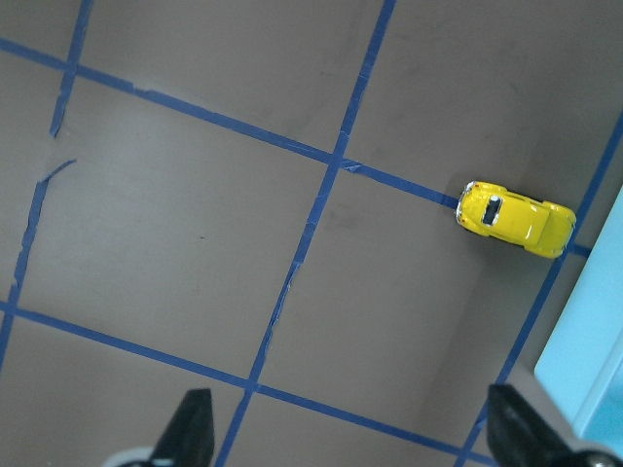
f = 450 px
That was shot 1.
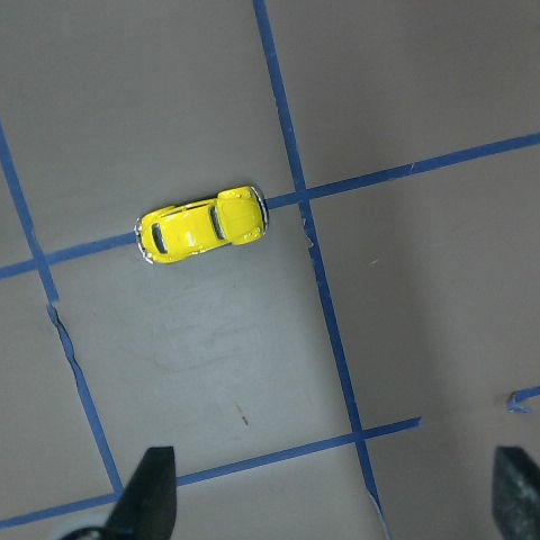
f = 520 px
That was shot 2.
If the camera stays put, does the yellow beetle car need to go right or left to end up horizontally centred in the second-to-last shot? left
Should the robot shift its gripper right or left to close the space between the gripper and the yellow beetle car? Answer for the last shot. left
